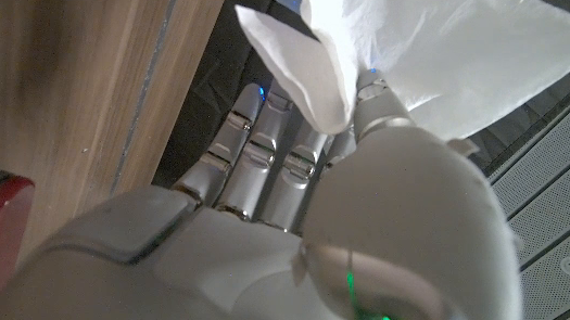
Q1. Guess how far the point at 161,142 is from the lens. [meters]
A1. 0.564 m.

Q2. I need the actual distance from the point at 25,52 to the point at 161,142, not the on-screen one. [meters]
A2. 0.450 m.

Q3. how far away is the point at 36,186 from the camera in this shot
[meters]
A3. 0.202 m.

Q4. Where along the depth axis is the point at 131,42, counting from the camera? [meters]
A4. 0.242 m.

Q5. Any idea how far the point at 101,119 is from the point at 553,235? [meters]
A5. 1.556 m.

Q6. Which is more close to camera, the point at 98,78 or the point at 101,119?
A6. The point at 98,78.

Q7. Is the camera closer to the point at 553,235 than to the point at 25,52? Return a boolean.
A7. False

